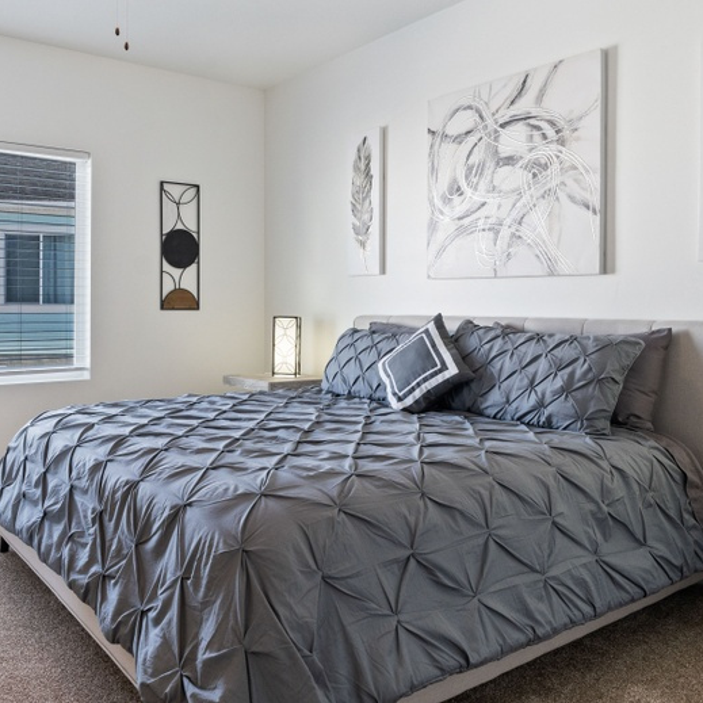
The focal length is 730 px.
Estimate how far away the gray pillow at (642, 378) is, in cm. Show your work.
Opposite edges: (653, 329), (632, 429)
Physical size ≈ 38.3 cm
Size in the image = √((653 - 632)² + (429 - 329)²) = 102 px
Distance from the camera = focal length · physical size / size in the image = 730 · 38.3 / 102 = 274.1 cm
